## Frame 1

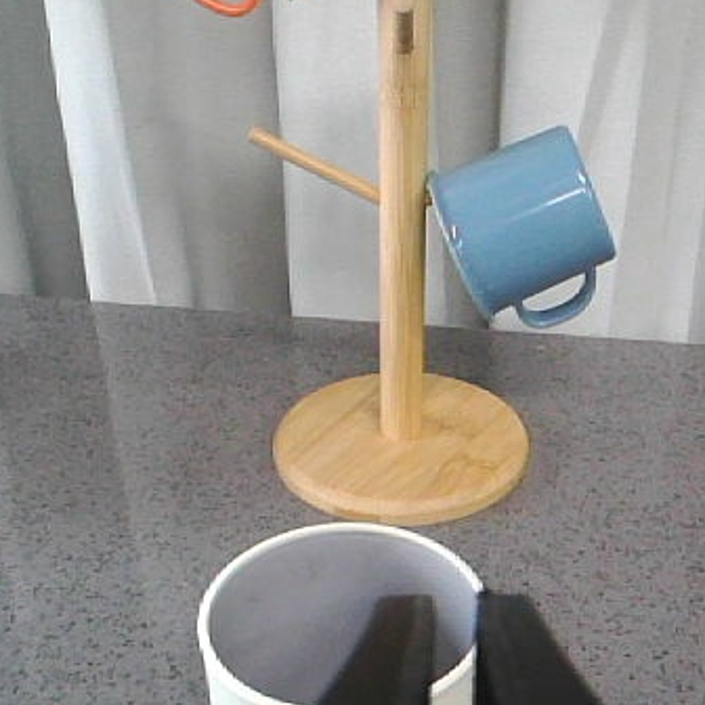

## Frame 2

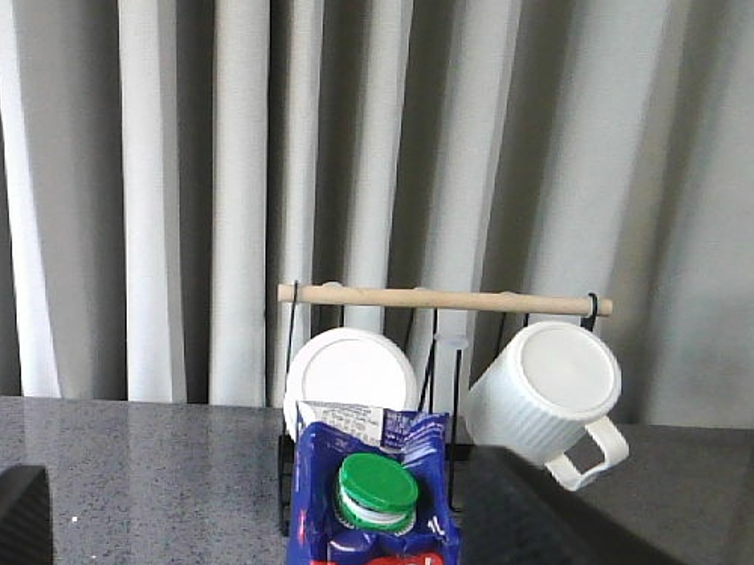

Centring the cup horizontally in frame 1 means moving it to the left.
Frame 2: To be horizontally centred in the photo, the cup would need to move left.
